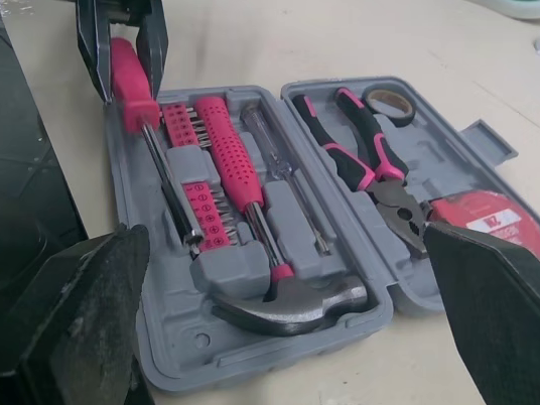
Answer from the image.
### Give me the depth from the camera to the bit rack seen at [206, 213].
0.214 m

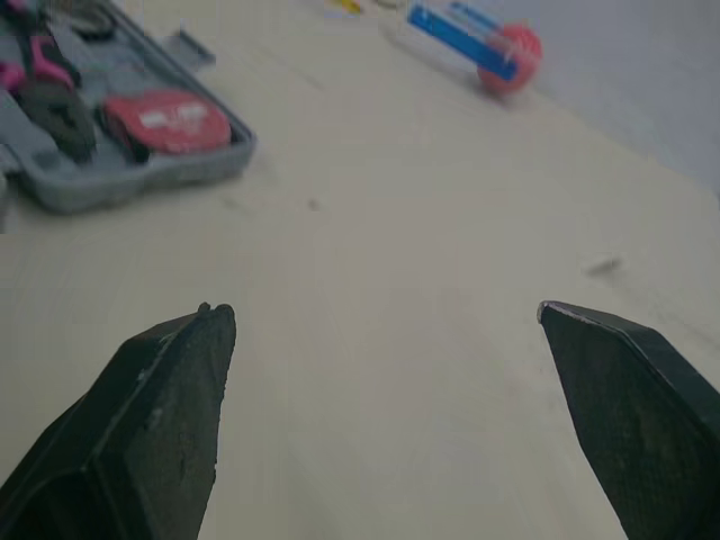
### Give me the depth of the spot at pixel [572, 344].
0.087 m

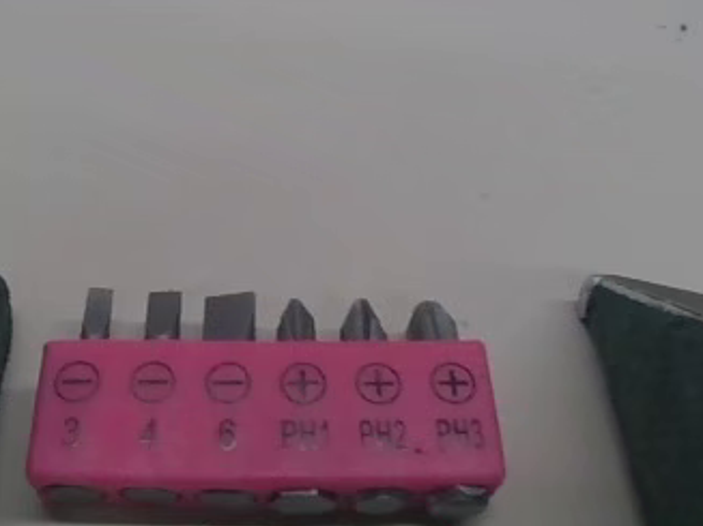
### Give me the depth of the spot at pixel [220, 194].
0.119 m

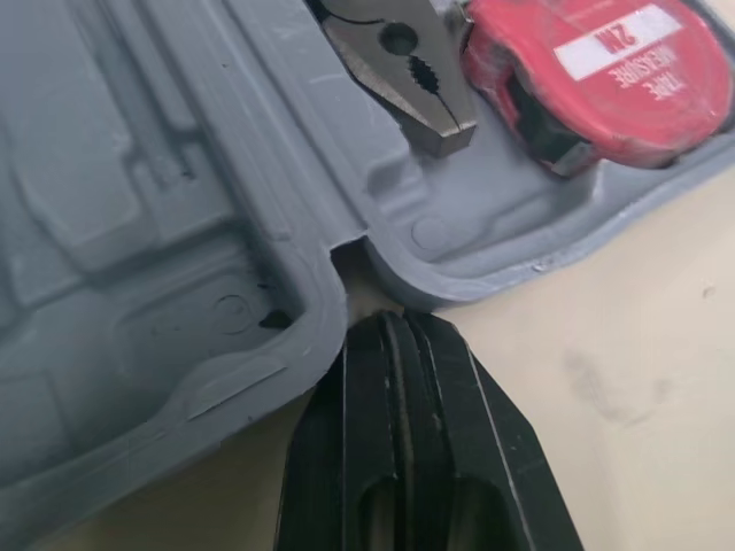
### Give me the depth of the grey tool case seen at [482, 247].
0.088 m

